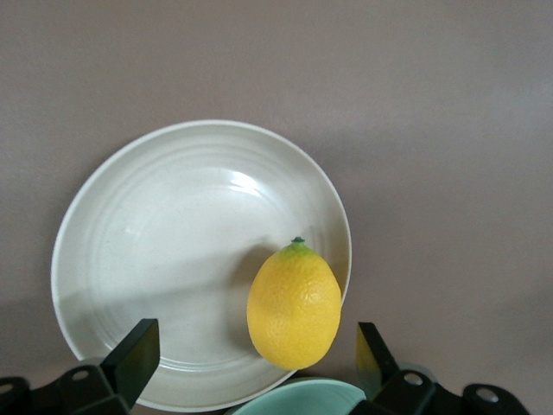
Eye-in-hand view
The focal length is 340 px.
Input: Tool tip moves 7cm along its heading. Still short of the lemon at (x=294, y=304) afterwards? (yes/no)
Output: no
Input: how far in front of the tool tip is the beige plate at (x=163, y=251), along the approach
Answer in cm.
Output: 6.4
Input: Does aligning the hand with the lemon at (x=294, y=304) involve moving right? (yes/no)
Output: yes
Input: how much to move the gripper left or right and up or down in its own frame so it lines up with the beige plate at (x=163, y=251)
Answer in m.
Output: left by 0.068 and up by 0.030
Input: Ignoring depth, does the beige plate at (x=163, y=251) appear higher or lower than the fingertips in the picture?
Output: higher
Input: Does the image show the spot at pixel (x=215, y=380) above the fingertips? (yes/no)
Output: no
